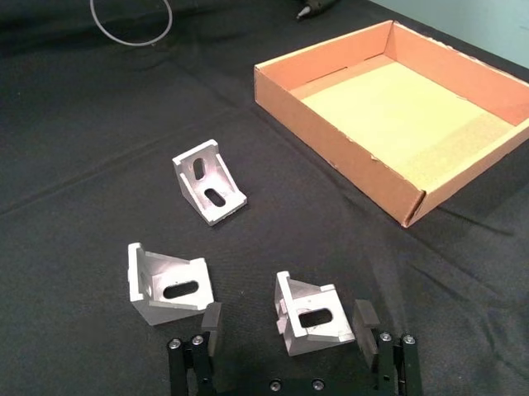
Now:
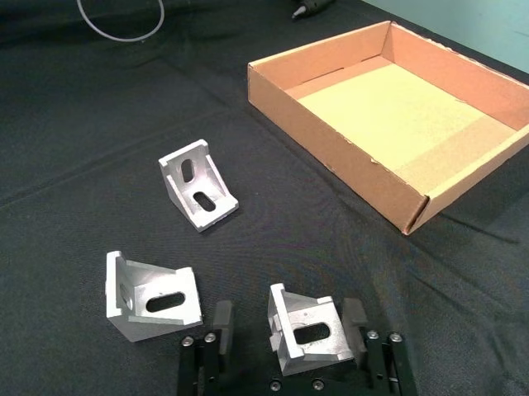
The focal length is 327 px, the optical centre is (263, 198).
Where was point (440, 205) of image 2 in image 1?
[438, 199]
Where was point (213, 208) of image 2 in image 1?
[223, 203]
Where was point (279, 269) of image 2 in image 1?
[285, 260]
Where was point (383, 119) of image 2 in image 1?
[384, 117]
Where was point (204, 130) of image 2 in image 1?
[213, 130]
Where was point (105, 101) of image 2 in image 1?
[119, 103]
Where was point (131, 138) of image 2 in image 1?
[145, 138]
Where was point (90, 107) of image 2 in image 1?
[105, 109]
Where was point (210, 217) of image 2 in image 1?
[220, 212]
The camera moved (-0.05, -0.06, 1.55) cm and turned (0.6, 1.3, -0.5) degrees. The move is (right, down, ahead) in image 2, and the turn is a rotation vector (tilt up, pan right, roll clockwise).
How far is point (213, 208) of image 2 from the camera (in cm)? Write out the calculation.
Same point in image 1: (223, 203)
Lens distortion: small
Without the rotation = (223, 203) rotated by (-0.6, -1.3, 0.5) degrees = (215, 206)
Disparity in x = 215 - 213 = 2 px, too small to triangulate
Estimated depth ≈ 23.7 cm
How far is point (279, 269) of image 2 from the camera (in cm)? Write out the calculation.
Same point in image 1: (285, 260)
Lens distortion: small
Without the rotation = (285, 260) rotated by (-0.6, -1.3, 0.5) degrees = (277, 264)
Disparity in y = 264 - 269 = -5 px, too small to triangulate
Estimated depth ≈ 21.0 cm
